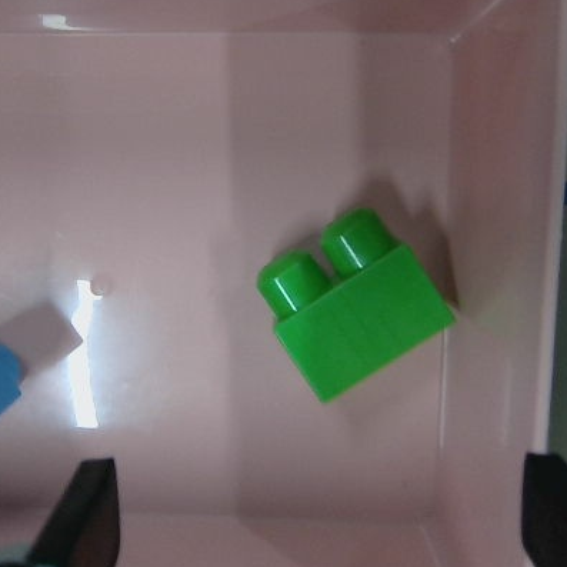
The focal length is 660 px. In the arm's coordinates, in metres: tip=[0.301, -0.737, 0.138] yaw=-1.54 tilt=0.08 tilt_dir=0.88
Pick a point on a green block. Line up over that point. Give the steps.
Green block: at (352, 323)
Where the gripper would land: (314, 365)
Offset right in the picture ≈ 0.016 m
Offset up in the picture ≈ 0.018 m
Picture right, in the arm's axes = (cos(yaw), sin(yaw)) = (cos(-1.54), sin(-1.54)) = (0.031, -1.000)
Picture up, in the arm's axes = (-sin(yaw), cos(yaw)) = (1.000, 0.031)
Move = offset right × picture right + offset up × picture up = 0.016 × (0.031, -1.000) + 0.018 × (1.000, 0.031) = (0.018, -0.015) m
New position = tip + move = (0.301, -0.737) + (0.018, -0.015) = (0.319, -0.752) m
Length of the move = √(0.018² + (-0.015)²) = 0.023 m
Lined up before moving (within 0.02 m)? 0.023 ≥ 0.02, so no
